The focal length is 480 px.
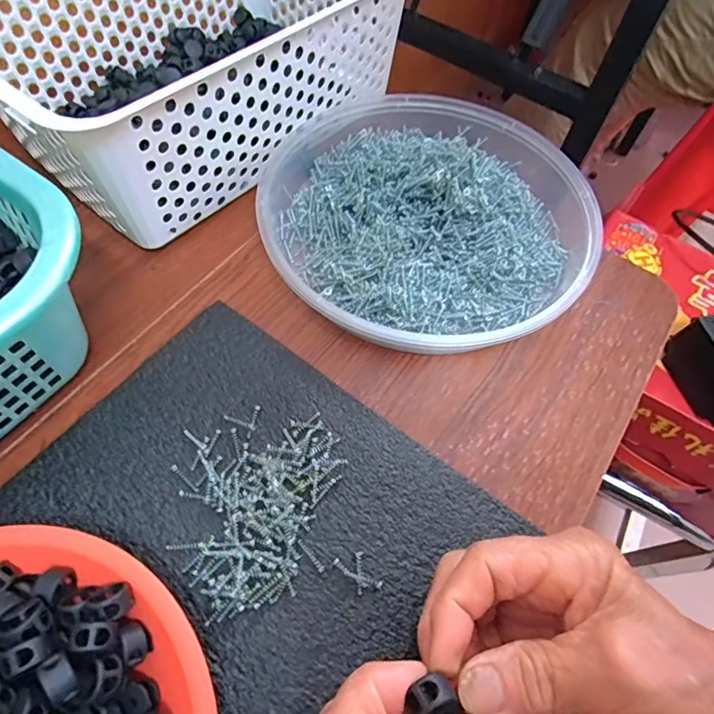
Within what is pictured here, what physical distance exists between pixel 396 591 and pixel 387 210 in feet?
0.813

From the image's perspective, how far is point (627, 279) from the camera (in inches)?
14.34

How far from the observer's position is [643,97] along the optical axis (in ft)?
2.269

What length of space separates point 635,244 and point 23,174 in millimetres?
506

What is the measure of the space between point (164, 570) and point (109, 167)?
0.735 feet

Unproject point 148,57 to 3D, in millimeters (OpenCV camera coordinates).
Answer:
(-187, -268, 431)

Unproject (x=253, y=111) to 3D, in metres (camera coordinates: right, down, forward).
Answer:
(-0.070, -0.165, 0.323)

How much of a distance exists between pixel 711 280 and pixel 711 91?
1.015 ft

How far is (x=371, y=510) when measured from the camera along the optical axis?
0.850 ft

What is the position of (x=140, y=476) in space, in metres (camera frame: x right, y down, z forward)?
(-0.118, 0.065, 0.262)

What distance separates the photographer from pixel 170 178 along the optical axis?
0.309 m

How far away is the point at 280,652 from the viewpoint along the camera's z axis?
22.6 centimetres

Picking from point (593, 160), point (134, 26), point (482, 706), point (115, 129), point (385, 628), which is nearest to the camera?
point (482, 706)

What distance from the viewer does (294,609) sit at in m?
0.234

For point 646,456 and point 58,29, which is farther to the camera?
point 646,456

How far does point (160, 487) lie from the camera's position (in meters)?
0.259

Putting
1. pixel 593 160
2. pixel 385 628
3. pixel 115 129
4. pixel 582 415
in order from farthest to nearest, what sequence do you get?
1. pixel 593 160
2. pixel 582 415
3. pixel 115 129
4. pixel 385 628

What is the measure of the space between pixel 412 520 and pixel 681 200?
0.787 meters

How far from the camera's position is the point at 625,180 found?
119.4cm

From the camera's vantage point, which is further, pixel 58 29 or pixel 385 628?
pixel 58 29

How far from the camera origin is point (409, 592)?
23.9 cm

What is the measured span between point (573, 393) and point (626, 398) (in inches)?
1.36
